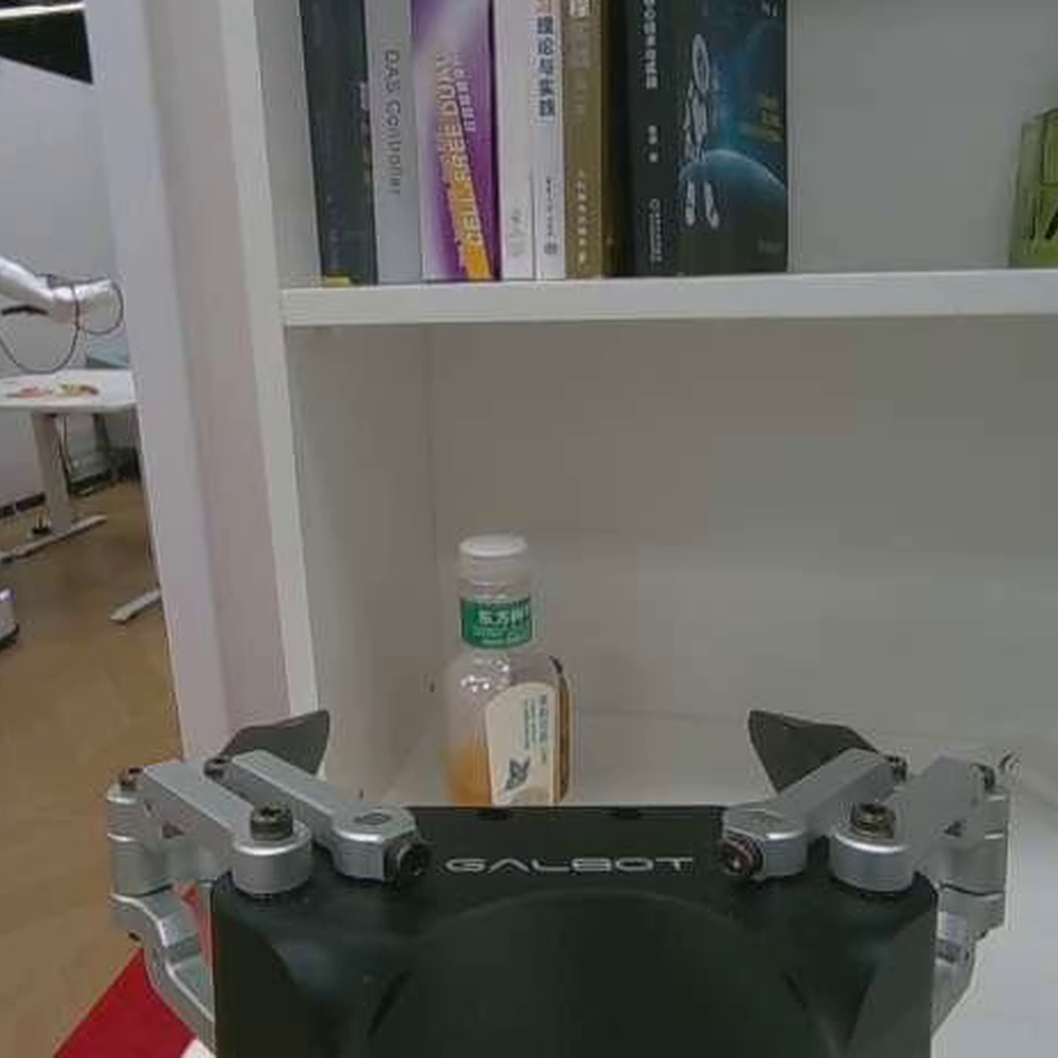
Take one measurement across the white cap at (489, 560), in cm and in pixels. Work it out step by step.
True size ~ 3.9 cm
Edges: (458, 560), (529, 560)
Size in the image = 529 - 458 = 71 px
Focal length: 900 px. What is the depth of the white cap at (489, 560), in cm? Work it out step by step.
Distance from the camera = focal length * true size / size in the image = 900 * 3.9 / 71 = 49.4 cm
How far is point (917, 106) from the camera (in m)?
0.568
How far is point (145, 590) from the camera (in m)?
3.301
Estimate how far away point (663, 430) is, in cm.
66.3
